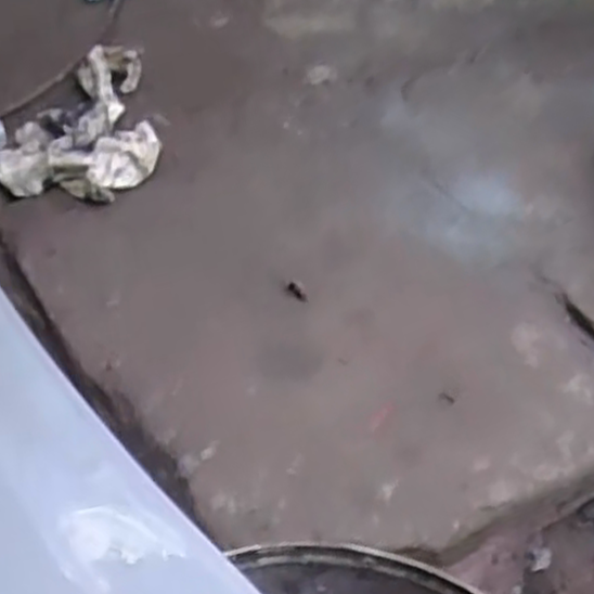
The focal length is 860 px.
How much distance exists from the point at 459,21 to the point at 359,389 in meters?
0.777

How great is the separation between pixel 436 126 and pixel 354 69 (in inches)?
6.94

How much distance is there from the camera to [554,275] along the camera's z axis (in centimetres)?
102.7

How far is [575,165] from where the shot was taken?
1.170 meters

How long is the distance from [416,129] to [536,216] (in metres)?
0.209

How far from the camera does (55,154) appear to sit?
3.802 ft

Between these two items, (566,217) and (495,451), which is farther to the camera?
(566,217)

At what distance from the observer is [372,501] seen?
32.68 inches

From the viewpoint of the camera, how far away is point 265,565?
0.463 m

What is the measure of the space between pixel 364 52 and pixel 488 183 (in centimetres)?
30.9

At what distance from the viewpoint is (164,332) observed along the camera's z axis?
3.144ft

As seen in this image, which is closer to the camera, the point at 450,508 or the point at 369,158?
the point at 450,508

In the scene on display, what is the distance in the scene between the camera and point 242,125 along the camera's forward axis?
1.190 metres

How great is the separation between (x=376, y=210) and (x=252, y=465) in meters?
0.399

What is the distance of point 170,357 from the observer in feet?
3.067

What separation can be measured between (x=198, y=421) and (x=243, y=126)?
48.5 centimetres

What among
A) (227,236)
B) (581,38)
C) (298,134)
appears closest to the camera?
(227,236)

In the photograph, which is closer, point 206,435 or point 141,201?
point 206,435

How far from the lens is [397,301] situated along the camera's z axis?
99.2 centimetres

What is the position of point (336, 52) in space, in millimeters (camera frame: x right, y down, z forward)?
(61, -379, 1305)

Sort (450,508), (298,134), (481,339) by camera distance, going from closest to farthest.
(450,508) < (481,339) < (298,134)

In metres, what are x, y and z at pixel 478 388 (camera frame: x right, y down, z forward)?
(0.190, 0.095, 0.913)

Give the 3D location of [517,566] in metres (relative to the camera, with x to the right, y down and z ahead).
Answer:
(0.220, 0.268, 0.888)
